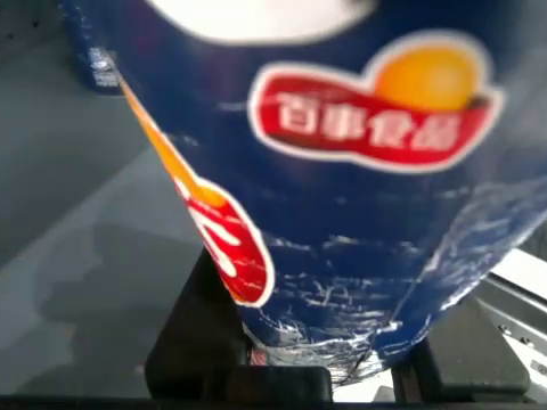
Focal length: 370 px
* **the spot at (7,156) distance from viewpoint:** 262 millimeters.
* **measured depth of the spot at (95,270):** 232 millimeters.
* **camera range to the spot at (10,287):** 218 millimeters.
* **the spot at (141,228) depth:** 253 millimeters.
* **closest between the spot at (136,310) and the spot at (30,165):** The spot at (136,310).
* **camera range to the spot at (135,276):** 236 millimeters.
